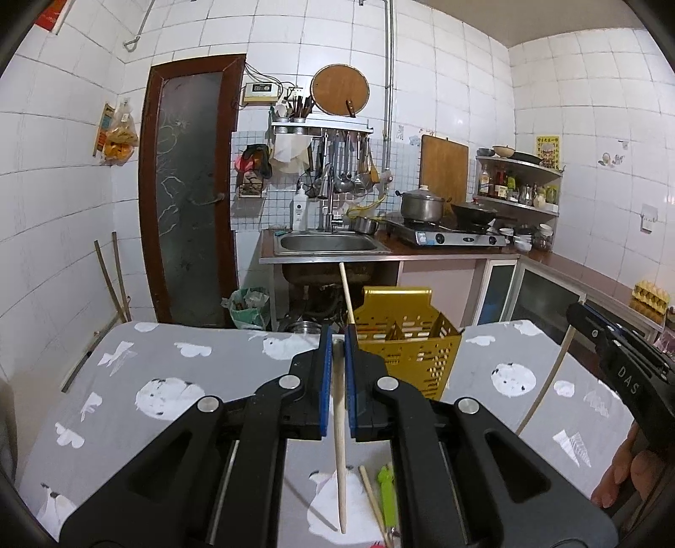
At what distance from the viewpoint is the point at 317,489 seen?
8.41 inches

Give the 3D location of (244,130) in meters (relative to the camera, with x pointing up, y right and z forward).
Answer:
(0.792, -0.535, 1.276)

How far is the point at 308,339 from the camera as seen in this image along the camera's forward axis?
19.40 inches

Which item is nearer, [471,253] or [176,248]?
[471,253]

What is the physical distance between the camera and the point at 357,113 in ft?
4.575

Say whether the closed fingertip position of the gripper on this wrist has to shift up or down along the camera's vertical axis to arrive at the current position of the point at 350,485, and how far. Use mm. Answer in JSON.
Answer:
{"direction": "down", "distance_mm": 214}

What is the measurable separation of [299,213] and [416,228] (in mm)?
656

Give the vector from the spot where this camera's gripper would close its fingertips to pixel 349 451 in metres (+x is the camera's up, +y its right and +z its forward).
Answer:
(-0.195, 0.015, 0.139)

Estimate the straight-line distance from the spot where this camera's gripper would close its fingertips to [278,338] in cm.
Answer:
38.5

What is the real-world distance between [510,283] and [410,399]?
5.718 ft

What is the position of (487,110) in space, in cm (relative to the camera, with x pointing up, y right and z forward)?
(131.0, 123.7, 159.5)

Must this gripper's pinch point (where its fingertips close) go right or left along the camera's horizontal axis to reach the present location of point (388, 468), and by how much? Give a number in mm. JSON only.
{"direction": "right", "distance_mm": 60}

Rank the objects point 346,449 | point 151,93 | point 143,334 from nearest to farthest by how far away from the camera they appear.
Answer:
point 346,449 → point 143,334 → point 151,93

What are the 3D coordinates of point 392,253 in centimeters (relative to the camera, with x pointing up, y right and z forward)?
(6.5, 24.2, 113.3)

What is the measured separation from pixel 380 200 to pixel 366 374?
1.590 m

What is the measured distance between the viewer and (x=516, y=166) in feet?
4.926

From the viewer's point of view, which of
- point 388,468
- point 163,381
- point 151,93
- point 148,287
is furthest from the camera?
point 148,287

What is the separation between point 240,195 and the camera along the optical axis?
1246mm

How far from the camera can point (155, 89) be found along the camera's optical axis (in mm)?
1016

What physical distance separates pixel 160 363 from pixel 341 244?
1.004 metres

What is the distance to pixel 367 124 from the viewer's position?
1405 mm

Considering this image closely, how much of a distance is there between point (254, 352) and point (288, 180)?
120.1 centimetres

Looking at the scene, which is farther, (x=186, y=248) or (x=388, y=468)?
(x=186, y=248)

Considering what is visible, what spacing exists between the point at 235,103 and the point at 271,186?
570 millimetres

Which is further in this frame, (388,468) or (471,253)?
(471,253)

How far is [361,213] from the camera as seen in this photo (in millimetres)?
1561

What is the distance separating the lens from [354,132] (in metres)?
1.392
